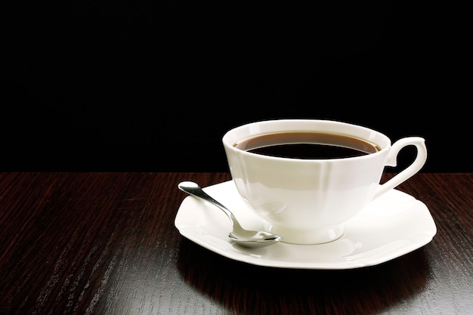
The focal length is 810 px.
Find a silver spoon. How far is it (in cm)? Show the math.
Pixel: (237, 228)
Edges: (181, 182), (267, 245)
Size in pixels = √((267 − 181)² + (245 − 182)²) = 107 px
True size ≈ 6.2 cm
Distance = focal length × true size ÷ size in pixels = 810 × 6.2 ÷ 107 = 46.9 cm
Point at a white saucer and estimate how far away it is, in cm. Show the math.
Pixel: (349, 251)
Edges: (174, 223), (433, 235)
Size in pixels = √((433 − 174)² + (235 − 223)²) = 259 px
True size ≈ 15.3 cm
Distance = focal length × true size ÷ size in pixels = 810 × 15.3 ÷ 259 = 47.8 cm
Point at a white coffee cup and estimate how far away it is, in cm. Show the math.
Pixel: (314, 181)
Edges: (236, 184), (423, 165)
Size in pixels = √((423 − 236)² + (184 − 165)²) = 188 px
True size ≈ 10.6 cm
Distance = focal length × true size ÷ size in pixels = 810 × 10.6 ÷ 188 = 45.7 cm
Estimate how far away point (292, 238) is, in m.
0.470
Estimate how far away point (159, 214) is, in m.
0.539
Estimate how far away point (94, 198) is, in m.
0.572
